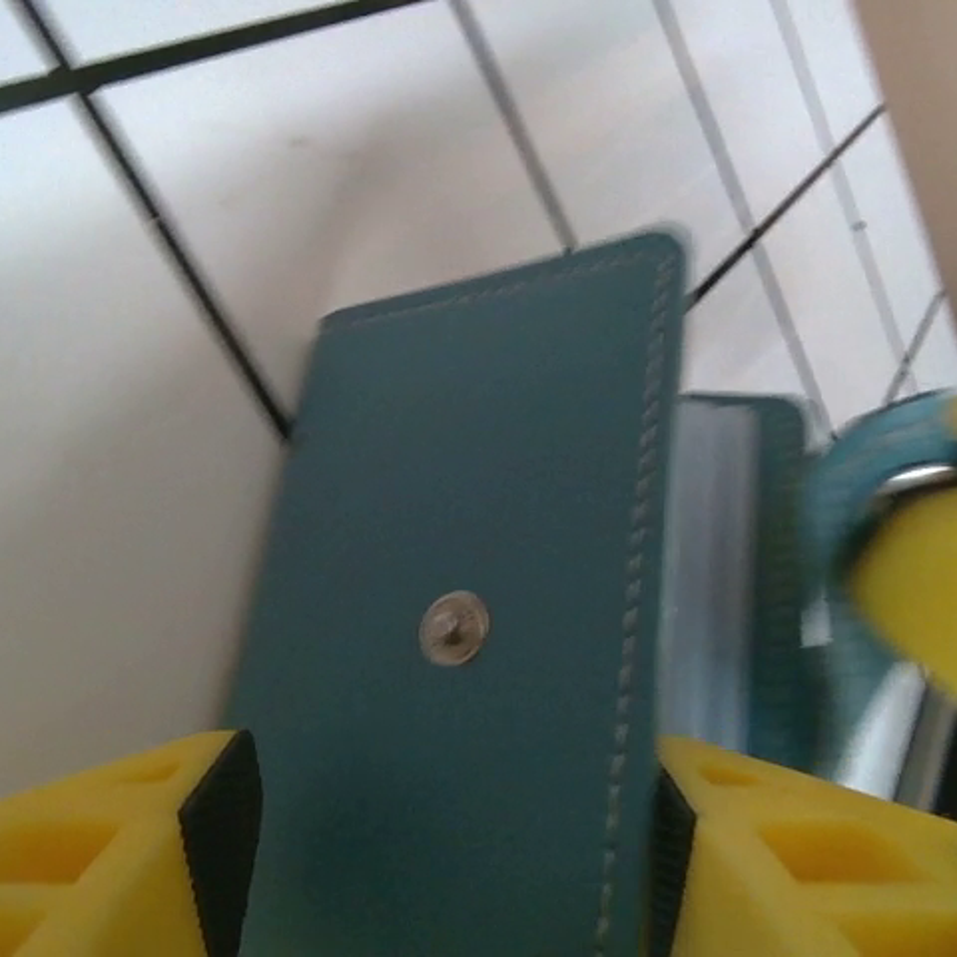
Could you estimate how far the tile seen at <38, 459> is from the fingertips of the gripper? 7 cm
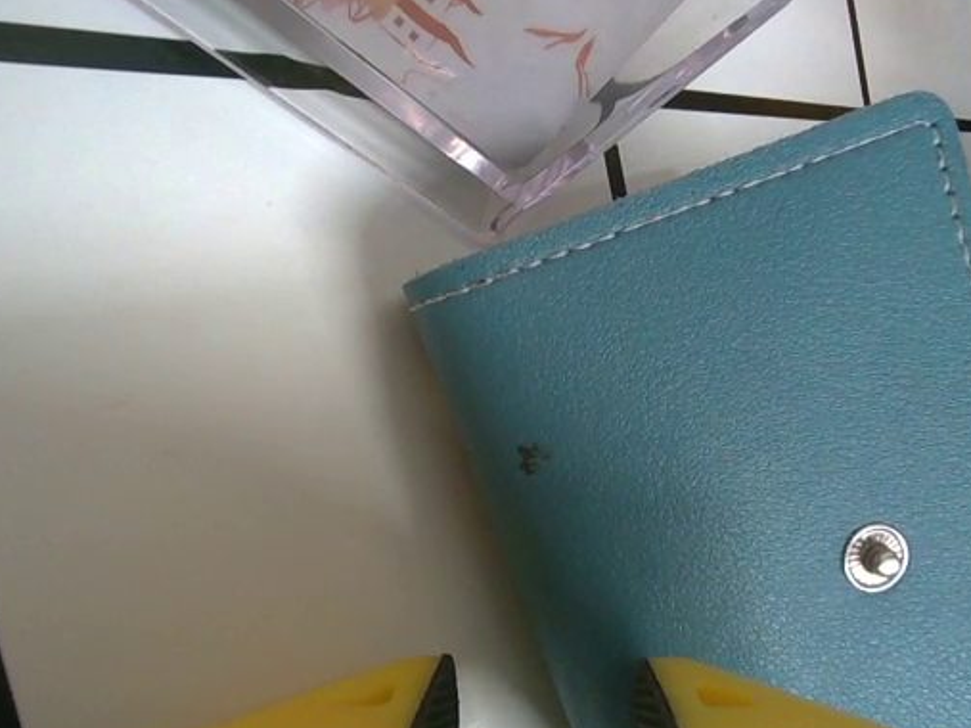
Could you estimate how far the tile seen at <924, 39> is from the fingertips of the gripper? 22 cm
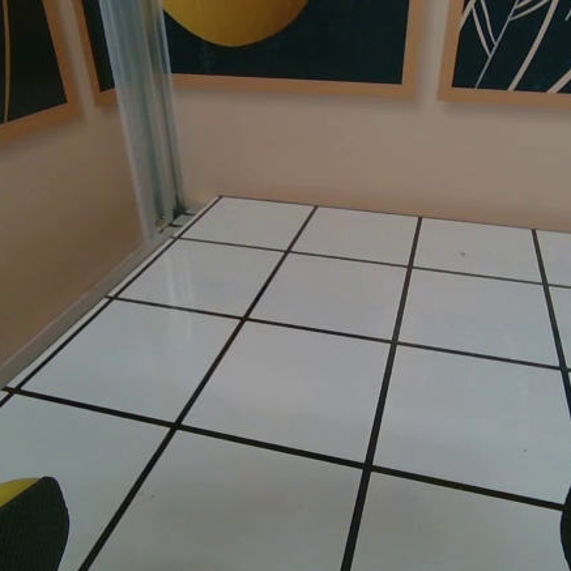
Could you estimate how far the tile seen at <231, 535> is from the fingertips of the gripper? 14 cm
